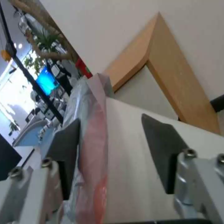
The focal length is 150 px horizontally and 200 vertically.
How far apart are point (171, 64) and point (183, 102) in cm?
10.1

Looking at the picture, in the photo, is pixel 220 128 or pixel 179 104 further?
pixel 220 128

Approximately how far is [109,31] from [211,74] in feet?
1.567

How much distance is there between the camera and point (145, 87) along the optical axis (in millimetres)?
428

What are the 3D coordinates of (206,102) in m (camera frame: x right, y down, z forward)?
(0.397, -0.029, 0.676)

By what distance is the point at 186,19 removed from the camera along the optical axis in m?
0.630

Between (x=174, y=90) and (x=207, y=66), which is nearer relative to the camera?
(x=174, y=90)

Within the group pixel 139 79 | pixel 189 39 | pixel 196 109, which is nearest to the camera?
pixel 139 79

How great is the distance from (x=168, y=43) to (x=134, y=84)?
0.778 ft

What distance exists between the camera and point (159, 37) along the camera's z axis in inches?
20.33

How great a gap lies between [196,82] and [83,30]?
1.849 feet

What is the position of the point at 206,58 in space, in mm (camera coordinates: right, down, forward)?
(398, -170, 674)

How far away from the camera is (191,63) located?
697mm

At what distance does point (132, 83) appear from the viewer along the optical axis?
43.2 centimetres

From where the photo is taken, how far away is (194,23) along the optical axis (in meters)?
0.629

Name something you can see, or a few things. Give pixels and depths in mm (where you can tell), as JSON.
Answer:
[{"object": "plastic trash can", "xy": [93, 149]}, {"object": "table", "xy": [168, 68], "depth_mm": 479}]

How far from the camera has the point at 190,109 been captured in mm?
497

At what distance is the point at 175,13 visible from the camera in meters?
0.632
